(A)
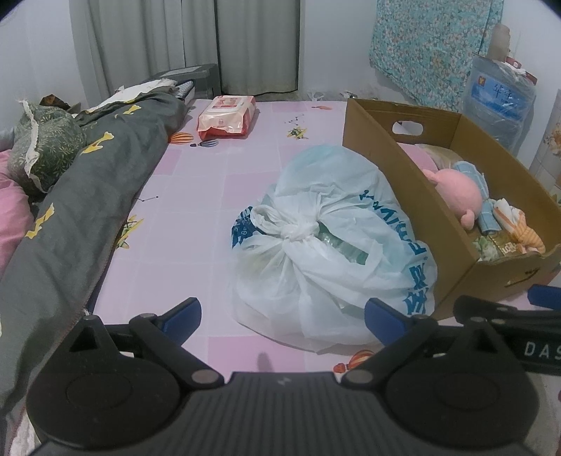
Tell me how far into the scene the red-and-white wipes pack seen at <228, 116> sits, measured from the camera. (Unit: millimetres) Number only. 525
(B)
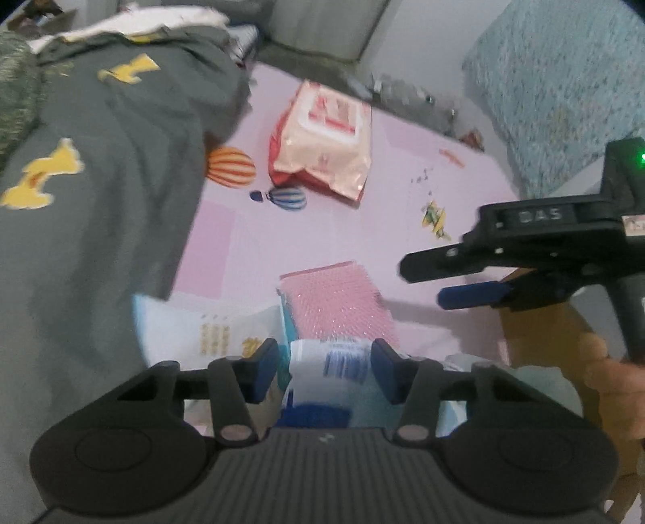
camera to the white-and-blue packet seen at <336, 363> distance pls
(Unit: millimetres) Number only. 149
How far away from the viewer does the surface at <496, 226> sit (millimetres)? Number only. 110
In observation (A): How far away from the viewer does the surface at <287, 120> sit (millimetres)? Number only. 616
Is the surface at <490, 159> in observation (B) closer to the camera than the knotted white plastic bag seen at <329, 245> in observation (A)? no
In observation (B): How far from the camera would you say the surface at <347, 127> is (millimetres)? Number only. 325
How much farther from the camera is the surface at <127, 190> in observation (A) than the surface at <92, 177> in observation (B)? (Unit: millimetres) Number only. 209
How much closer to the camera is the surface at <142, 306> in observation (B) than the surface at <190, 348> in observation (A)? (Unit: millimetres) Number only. 82
